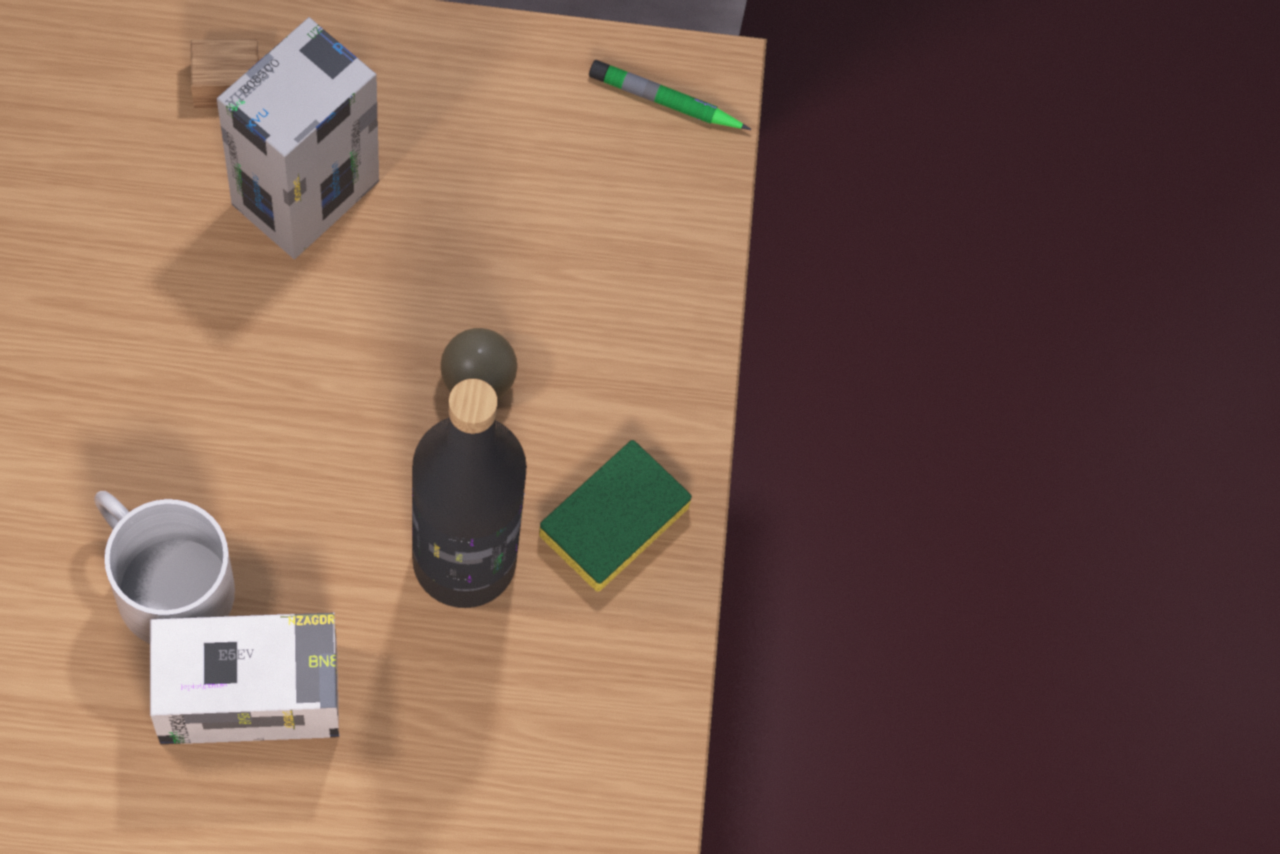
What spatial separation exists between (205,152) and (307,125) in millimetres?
200

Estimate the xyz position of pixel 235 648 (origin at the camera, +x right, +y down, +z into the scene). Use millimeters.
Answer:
(-276, 151, 1843)

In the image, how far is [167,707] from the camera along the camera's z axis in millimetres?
1824

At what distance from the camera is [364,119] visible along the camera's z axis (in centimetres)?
195.5

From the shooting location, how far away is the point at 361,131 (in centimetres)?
196.6

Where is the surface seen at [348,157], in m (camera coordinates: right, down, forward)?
(-0.214, -0.198, 1.981)

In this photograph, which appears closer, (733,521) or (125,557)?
(125,557)

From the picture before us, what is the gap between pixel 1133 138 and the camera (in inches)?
118.32

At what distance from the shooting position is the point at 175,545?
76.50 inches

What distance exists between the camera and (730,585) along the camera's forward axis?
2772 millimetres

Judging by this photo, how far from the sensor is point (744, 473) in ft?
9.25

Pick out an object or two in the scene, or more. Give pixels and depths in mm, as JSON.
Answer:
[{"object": "marker", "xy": [662, 95], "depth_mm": 2100}, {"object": "ball", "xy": [479, 360], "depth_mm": 1959}]

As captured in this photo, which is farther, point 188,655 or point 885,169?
point 885,169

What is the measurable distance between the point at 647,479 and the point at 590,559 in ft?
0.25

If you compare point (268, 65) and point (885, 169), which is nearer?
point (268, 65)

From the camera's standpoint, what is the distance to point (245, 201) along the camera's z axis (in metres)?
2.02

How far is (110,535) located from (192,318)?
21.9 cm

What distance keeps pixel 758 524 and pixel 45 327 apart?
992 millimetres
